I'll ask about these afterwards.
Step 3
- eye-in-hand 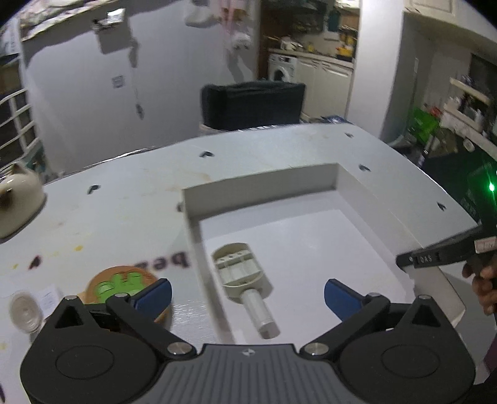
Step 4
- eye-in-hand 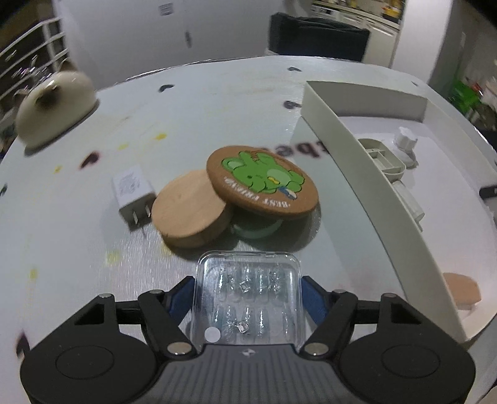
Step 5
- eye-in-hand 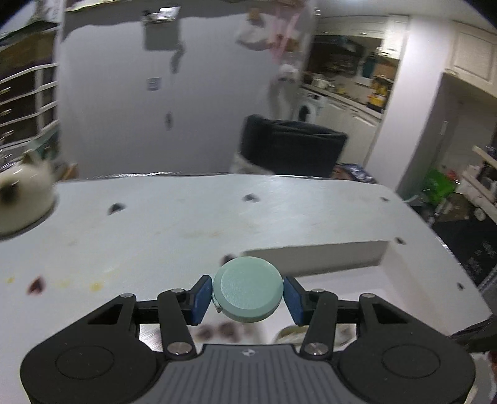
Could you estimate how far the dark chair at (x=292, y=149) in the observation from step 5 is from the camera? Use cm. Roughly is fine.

68 cm

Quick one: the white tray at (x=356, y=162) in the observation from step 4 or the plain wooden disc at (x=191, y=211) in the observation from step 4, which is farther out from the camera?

the white tray

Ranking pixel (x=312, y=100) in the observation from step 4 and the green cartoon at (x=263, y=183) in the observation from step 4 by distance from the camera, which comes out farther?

pixel (x=312, y=100) in the observation from step 4

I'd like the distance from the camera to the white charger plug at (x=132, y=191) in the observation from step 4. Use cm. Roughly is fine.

18 cm

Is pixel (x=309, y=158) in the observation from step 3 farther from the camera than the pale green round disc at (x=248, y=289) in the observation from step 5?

yep

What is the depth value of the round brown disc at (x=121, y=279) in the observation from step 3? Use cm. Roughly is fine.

23 cm

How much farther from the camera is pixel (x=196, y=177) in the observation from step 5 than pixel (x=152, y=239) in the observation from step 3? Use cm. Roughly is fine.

17 cm

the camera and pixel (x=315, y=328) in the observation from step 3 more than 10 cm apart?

yep

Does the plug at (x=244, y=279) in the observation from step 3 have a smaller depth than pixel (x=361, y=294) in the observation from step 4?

nope

